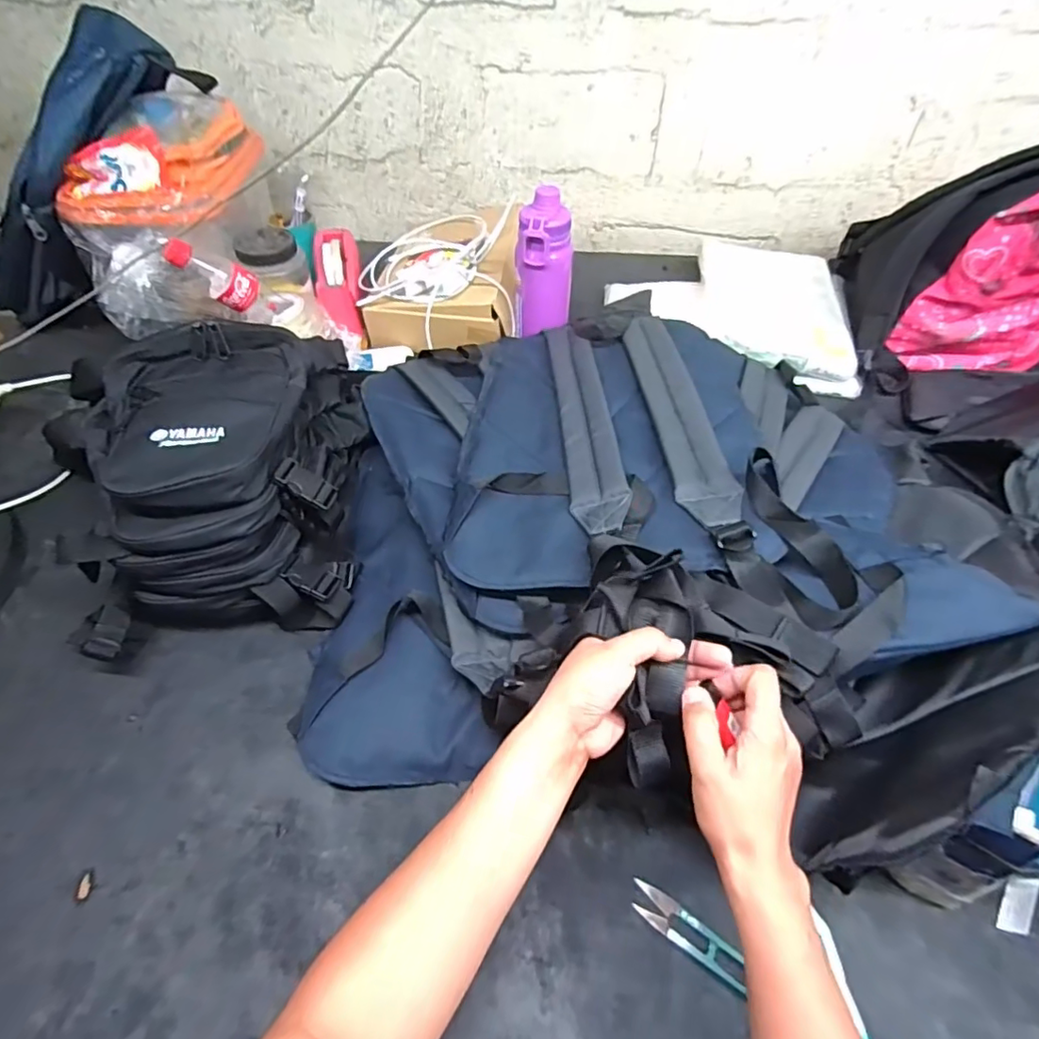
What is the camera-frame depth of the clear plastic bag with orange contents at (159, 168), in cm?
78.2
